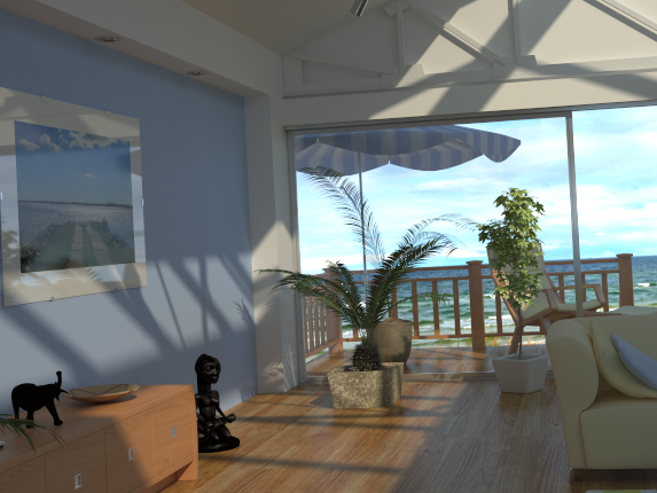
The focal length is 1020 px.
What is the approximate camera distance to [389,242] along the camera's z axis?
7.79 metres

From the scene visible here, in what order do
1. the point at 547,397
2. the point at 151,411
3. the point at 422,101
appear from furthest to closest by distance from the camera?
the point at 422,101
the point at 547,397
the point at 151,411

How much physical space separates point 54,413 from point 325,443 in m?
1.94

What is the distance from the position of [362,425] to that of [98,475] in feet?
7.61

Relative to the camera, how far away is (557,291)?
24.6 ft

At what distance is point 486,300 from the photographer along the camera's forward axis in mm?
7623

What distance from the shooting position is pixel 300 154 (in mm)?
7949

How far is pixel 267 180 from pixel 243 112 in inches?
21.0

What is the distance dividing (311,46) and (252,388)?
2.64m

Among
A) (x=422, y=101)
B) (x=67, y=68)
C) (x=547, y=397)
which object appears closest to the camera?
(x=67, y=68)

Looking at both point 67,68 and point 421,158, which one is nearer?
point 67,68

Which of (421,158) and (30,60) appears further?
(421,158)

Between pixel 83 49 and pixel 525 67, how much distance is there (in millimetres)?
3508

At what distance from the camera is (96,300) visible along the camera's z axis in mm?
5249

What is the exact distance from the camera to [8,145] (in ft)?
14.8

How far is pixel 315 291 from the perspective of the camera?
7.29 metres

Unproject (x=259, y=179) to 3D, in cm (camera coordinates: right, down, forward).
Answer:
(-51, -50, 759)

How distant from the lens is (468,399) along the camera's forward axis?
676 cm

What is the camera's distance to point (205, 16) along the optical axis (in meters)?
6.34

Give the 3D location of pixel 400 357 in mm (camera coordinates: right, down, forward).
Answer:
(555, 845, 7794)

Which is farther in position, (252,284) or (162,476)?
(252,284)

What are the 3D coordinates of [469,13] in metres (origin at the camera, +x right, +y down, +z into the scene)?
(1.06, -1.77, 7.58)

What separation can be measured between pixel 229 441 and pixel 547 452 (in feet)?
5.72
